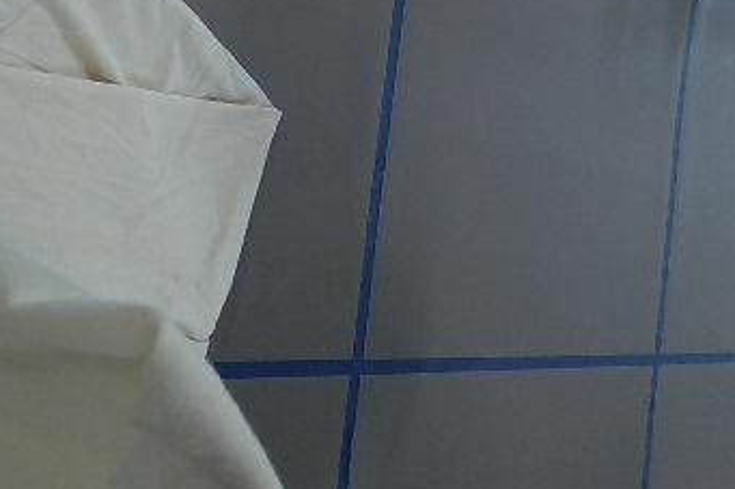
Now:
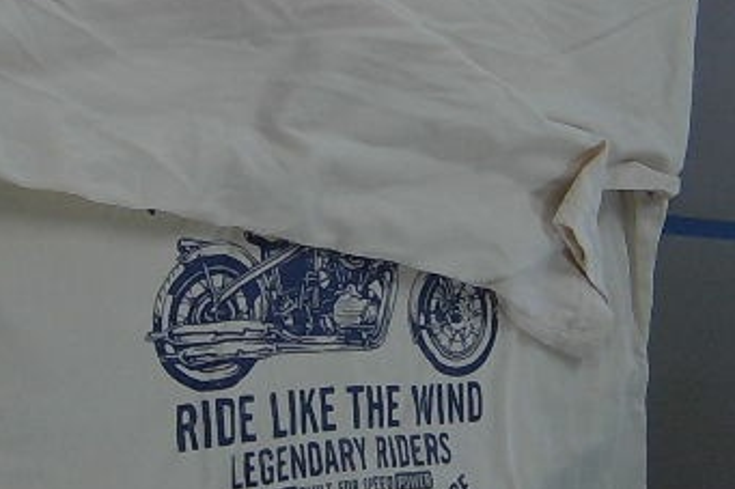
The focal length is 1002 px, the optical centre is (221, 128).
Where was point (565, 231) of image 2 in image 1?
hidden
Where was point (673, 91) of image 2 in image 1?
[220, 254]
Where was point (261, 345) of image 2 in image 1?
out of view
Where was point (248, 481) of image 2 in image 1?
out of view
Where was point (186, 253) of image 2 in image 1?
out of view
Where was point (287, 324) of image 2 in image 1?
out of view
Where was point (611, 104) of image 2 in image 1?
[150, 270]
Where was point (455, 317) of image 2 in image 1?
out of view
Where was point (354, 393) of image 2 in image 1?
out of view
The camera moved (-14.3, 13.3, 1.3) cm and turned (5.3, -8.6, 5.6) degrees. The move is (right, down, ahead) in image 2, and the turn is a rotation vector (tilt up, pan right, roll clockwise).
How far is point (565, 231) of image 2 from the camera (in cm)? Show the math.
Match in image 1: hidden, so can't triangulate
Depth ≈ 46.6 cm
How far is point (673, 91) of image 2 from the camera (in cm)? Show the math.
Match in image 1: (220, 254)
Lens distortion: small
Without the rotation = (220, 254) rotated by (-5.3, 8.6, -5.6) degrees = (390, 344)
Disparity in x = 390 − 673 = -283 px
Pixels from centre = 390 − 221 = 169 px
Depth = (focal length × move right − pixels from centre × move ahead) / disparity = (1002 × (-14.3) − 169 × 1.3) / (-283) = (-14328.6 − 219.7) / (-283) = -14548.3 / (-283) = 51.4 cm
